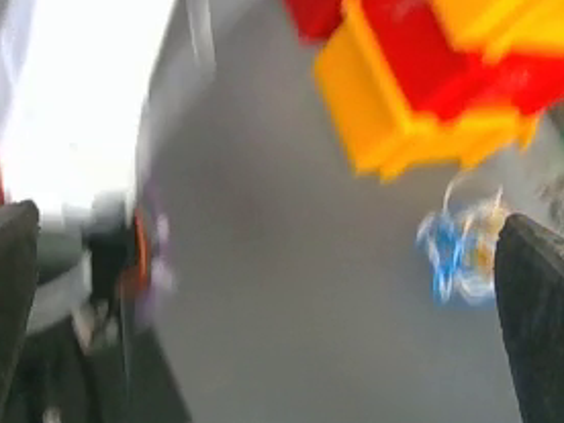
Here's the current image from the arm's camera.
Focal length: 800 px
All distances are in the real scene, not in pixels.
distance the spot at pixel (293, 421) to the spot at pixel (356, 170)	20.3cm
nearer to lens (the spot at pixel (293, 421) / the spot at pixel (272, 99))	the spot at pixel (293, 421)
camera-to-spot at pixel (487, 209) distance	60.3cm
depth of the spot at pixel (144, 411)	46.1cm
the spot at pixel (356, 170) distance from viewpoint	61.6cm
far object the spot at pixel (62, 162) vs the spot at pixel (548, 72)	the spot at pixel (548, 72)
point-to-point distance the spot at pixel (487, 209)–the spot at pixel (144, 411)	29.4cm
